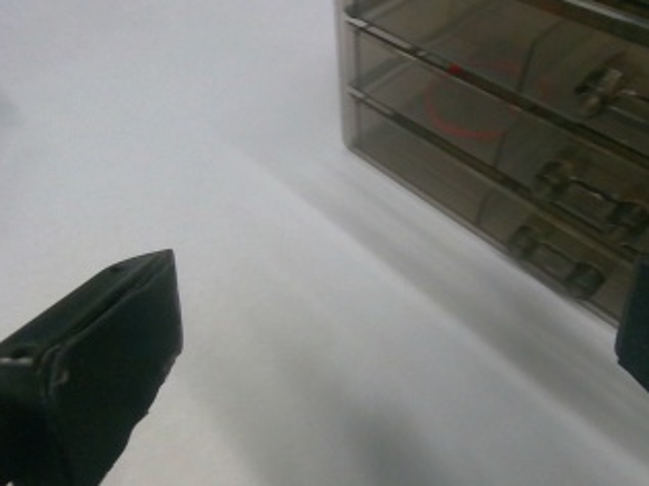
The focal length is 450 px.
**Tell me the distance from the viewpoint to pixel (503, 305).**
That's 0.173 m.

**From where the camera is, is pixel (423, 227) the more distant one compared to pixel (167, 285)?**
Yes.

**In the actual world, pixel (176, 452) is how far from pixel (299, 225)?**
I get 0.102 m.

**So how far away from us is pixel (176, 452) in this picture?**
It's about 0.156 m away.

